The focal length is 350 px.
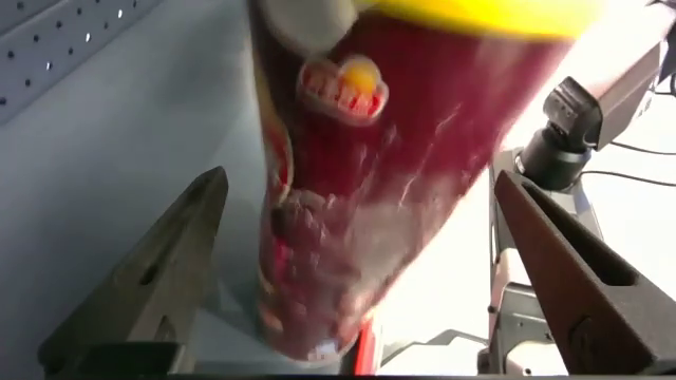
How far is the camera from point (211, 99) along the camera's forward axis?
0.988ft

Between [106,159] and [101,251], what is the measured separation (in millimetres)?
77

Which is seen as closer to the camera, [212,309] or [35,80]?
[212,309]

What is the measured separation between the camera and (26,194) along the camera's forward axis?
0.222m

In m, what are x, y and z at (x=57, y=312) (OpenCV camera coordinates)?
(-0.150, 0.062, 0.182)

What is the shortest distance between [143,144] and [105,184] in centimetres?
4.3

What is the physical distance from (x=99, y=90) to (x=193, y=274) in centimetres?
27.9

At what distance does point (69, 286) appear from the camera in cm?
19.1

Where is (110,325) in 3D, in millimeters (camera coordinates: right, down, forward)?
(-44, 25, 66)

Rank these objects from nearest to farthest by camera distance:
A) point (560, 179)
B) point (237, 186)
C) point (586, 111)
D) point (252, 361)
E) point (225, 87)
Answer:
point (252, 361) → point (237, 186) → point (225, 87) → point (586, 111) → point (560, 179)

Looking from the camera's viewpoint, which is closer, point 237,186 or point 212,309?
point 212,309

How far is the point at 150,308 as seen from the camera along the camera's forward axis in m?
0.072

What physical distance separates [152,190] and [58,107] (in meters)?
0.121

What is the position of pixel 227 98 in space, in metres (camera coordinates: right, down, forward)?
(-0.098, -0.088, 0.305)

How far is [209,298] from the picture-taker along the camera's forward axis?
0.646 ft

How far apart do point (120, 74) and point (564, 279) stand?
1.187 feet

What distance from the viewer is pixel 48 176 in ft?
0.760

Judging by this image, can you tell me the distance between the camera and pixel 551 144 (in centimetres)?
48.1

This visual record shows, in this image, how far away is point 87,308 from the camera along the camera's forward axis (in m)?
0.069

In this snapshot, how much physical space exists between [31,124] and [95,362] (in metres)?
0.284

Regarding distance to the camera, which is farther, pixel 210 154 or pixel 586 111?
pixel 586 111

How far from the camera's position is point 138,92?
0.972 feet

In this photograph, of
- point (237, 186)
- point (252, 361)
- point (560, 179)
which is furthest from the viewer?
point (560, 179)
